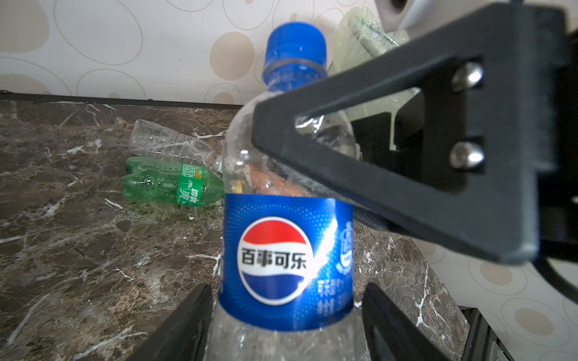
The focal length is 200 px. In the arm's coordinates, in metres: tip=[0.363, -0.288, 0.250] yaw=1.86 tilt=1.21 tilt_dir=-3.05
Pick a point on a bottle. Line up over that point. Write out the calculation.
Bottle: pixel (282, 259)
Going straight down, the gripper lands at: (284, 297)
Gap right in the image ≈ -0.018 m
Gap up in the image ≈ 0.004 m
Image right, in the arm's axes = (cos(yaw), sin(yaw)) = (cos(1.86), sin(1.86)) = (-0.285, 0.958)
Image up, in the arm's axes = (-sin(yaw), cos(yaw)) = (-0.958, -0.285)
Move = gap right · image right + gap up · image up = -0.018 · (-0.285, 0.958) + 0.004 · (-0.958, -0.285) = (0.001, -0.018) m
New position = tip + move = (0.363, -0.288) + (0.001, -0.018) = (0.364, -0.306) m
Length of the move = √(0.001² + (-0.018)²) = 0.018 m
Lined up before the move (within 0.02 m)? 0.018 < 0.02, so yes
